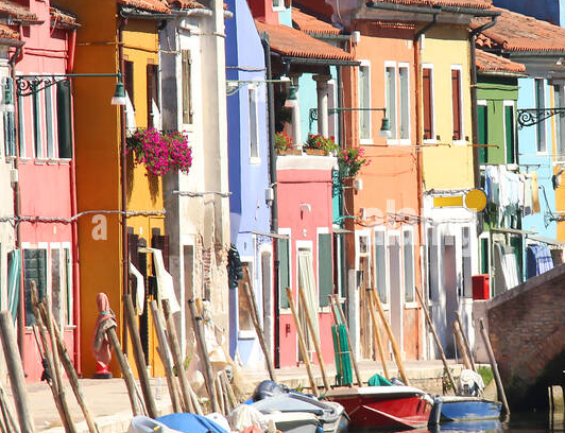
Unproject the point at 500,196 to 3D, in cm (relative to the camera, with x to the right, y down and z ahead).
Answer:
(443, -40, 5878)

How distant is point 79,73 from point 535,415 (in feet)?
35.0

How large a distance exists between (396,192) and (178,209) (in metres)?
9.08

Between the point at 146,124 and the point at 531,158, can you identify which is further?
the point at 531,158

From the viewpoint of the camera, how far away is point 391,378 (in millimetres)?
45801

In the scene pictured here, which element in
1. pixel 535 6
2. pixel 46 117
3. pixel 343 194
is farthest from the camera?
pixel 535 6

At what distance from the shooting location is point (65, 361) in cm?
2913

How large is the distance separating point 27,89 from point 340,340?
6680 millimetres

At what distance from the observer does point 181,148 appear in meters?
46.0

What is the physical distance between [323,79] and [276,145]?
2493 mm

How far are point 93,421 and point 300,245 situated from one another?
2090 centimetres

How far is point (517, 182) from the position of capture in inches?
2336

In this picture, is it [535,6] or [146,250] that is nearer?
[146,250]

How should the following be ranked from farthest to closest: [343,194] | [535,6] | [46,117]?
[535,6], [343,194], [46,117]

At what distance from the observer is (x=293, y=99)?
50.9m

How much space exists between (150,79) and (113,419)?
14.2 metres

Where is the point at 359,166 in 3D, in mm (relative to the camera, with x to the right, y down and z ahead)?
(1388, -910, 52274)

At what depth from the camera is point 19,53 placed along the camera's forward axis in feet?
139

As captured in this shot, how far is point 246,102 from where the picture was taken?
49.0 m

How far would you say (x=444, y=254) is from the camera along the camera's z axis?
56380mm

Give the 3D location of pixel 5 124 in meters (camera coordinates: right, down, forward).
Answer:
(-3.99, -1.32, 42.09)

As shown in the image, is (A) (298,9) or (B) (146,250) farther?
(A) (298,9)

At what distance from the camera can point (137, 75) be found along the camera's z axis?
4559cm
